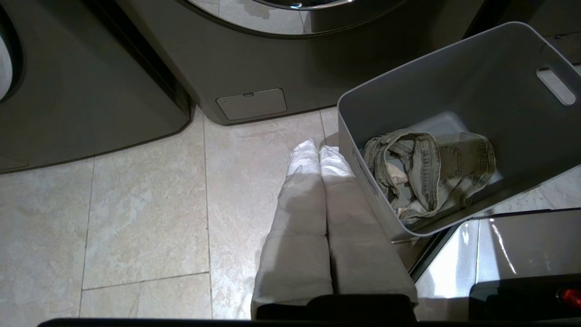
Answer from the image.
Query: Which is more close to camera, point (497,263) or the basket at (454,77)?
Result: point (497,263)
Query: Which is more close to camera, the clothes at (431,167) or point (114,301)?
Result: the clothes at (431,167)
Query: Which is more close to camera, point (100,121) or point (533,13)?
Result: point (533,13)
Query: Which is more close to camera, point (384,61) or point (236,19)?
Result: point (236,19)
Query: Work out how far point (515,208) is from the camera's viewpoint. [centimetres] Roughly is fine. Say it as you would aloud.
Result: sixty-eight centimetres
